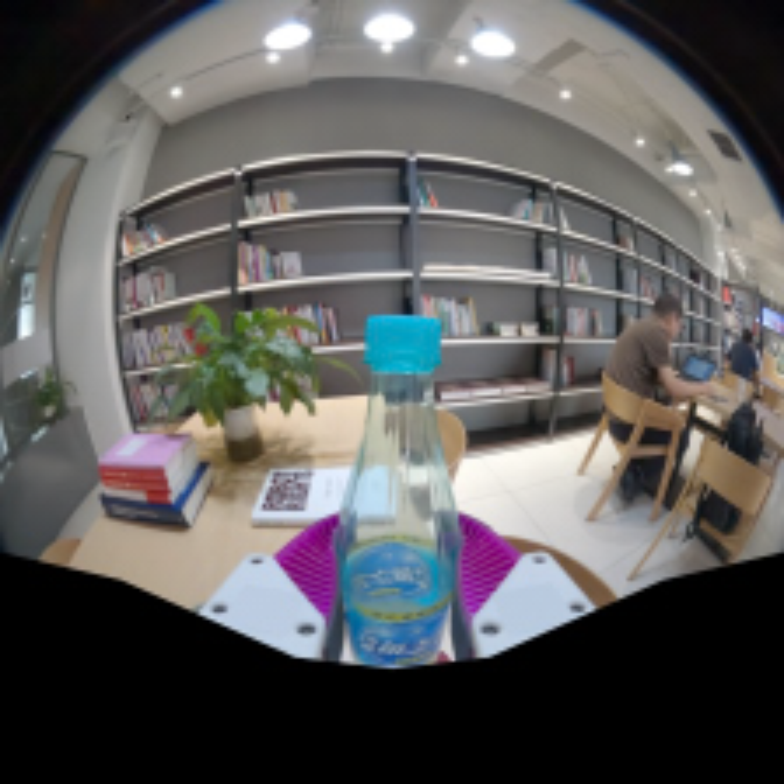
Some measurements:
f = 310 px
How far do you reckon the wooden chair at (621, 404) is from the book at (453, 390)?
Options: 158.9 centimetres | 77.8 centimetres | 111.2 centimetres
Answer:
111.2 centimetres
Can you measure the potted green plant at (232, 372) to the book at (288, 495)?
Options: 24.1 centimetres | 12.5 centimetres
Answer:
24.1 centimetres
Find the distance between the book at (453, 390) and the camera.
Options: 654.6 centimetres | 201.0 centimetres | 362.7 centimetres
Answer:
201.0 centimetres
